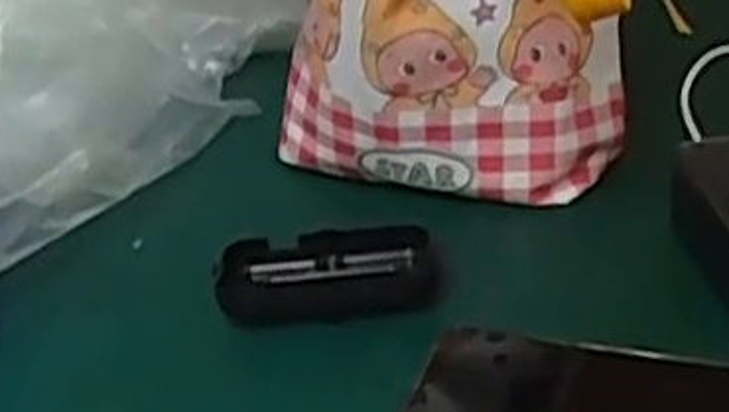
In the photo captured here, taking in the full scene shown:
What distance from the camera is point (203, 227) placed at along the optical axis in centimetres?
69.5

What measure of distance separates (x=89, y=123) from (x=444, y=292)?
1.062 feet

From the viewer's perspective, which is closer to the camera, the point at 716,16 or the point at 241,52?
the point at 241,52

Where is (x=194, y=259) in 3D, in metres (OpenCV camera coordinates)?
(-0.093, 0.029, 0.674)

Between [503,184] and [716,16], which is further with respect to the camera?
[716,16]

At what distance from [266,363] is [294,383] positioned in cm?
1.8

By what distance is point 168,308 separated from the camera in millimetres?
647

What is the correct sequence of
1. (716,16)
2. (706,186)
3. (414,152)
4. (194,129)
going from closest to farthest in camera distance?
(706,186) → (414,152) → (194,129) → (716,16)

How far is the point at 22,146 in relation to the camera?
0.735 meters

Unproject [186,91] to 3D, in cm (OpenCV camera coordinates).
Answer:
(-11.8, -7.6, 81.5)

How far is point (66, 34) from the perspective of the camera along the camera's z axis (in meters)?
0.830

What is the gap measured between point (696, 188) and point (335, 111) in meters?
0.204

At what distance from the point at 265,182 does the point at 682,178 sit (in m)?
0.257

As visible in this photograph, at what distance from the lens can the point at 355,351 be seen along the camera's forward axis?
617 millimetres

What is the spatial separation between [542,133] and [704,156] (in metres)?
0.090

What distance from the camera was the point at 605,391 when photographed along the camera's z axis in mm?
703

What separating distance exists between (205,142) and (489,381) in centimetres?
23.0

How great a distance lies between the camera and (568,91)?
2.142 feet

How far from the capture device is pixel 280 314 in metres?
0.600

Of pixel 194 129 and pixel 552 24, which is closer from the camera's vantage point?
pixel 552 24

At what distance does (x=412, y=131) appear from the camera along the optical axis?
0.656 meters

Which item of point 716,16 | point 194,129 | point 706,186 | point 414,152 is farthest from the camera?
point 716,16

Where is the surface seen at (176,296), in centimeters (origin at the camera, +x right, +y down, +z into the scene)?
(-10.0, 4.8, 65.4)
